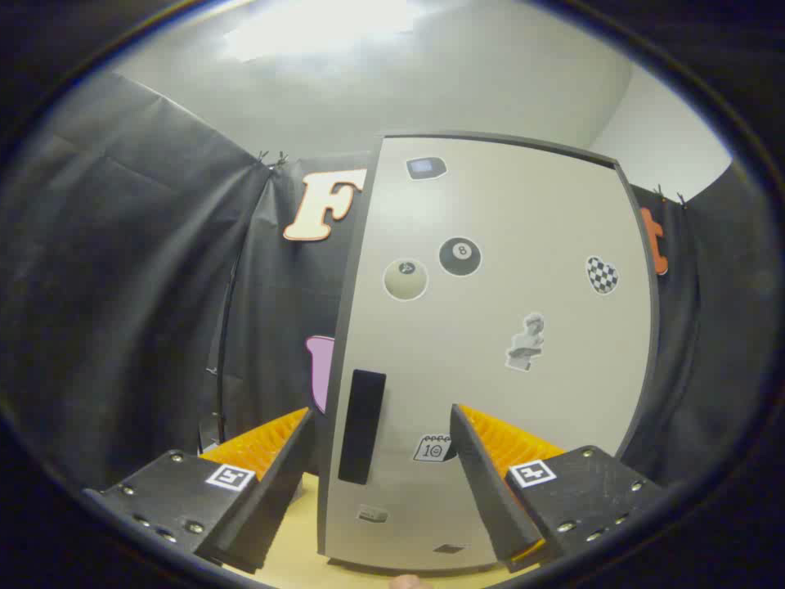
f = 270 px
From the viewpoint of this photo, the little calendar at [434, 447] is 21.6 cm away.
The black eight ball at [459, 256] sits 24.7 cm from the camera.
The pale ball at [405, 279] lies at a distance from the cabinet door at [495, 343] of about 10.9 cm.
To fit around the pale ball at [405, 279], the fingers should spread 4.2 cm.
